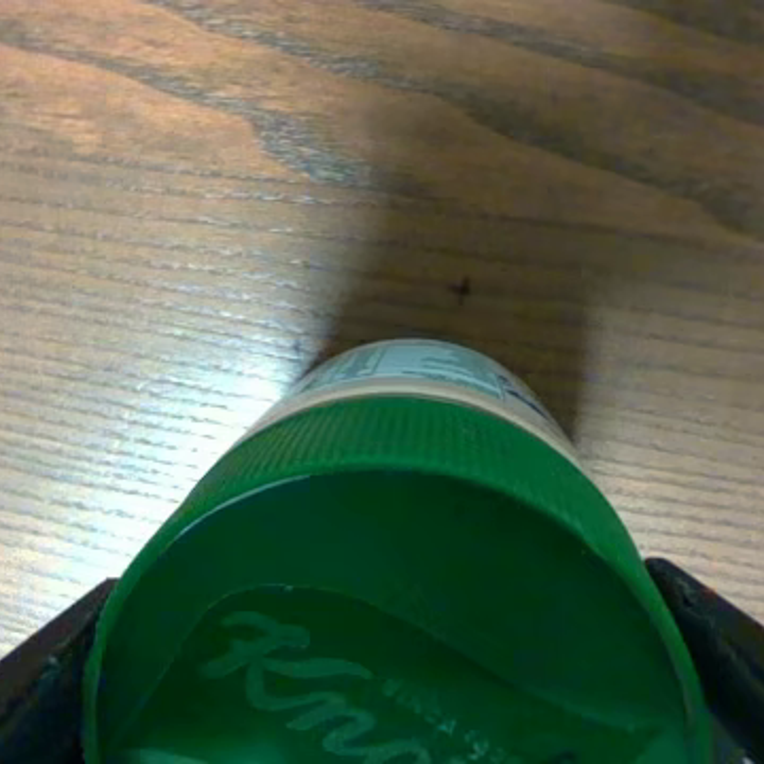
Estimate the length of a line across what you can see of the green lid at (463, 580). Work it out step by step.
Physical span ≈ 5.3 cm
Opposite edges: (122, 580), (648, 580)
Span in the image = 648 - 122 = 526 px
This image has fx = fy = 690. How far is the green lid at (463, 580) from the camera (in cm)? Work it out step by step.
Depth = focal length × physical span / span in the image = 690 × 5.3 / 526 = 7.0 cm
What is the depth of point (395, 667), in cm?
6.9
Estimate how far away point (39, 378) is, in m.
0.158
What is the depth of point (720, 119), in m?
0.133
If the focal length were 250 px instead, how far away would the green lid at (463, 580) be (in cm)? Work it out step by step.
Depth = focal length × physical span / span in the image = 250 × 5.3 / 526 = 2.5 cm
